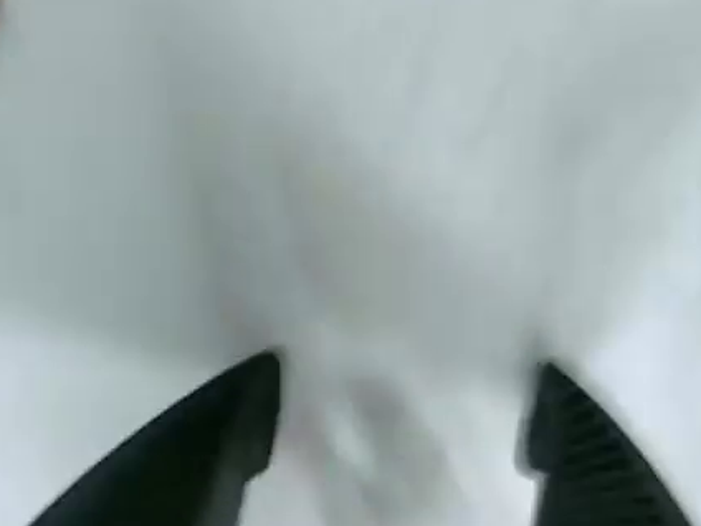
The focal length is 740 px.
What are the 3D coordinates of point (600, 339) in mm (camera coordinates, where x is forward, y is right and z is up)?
(118, 40, -12)

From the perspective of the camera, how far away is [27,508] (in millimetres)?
140

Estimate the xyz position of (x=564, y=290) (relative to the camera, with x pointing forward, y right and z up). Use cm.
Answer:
(11.4, 3.3, -0.4)

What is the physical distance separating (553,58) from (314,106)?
0.104 ft

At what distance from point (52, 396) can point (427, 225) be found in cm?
7.1

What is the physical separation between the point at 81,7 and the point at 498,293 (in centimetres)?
7.1

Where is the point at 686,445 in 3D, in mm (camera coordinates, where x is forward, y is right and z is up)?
(128, 58, -31)

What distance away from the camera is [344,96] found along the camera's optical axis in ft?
0.335

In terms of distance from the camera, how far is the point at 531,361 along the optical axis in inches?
4.76

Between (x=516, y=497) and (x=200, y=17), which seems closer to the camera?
(x=200, y=17)

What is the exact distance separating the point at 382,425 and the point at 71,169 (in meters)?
0.065

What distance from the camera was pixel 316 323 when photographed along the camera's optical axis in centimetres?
11.9

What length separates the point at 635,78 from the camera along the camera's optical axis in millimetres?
99

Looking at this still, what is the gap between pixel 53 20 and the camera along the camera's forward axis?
0.099 metres

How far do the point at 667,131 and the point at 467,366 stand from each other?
0.046 meters

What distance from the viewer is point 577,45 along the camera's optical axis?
97 mm

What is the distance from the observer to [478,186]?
0.352 ft

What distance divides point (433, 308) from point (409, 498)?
0.136 ft

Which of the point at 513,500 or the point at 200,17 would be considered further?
the point at 513,500

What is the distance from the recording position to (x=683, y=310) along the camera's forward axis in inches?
4.53
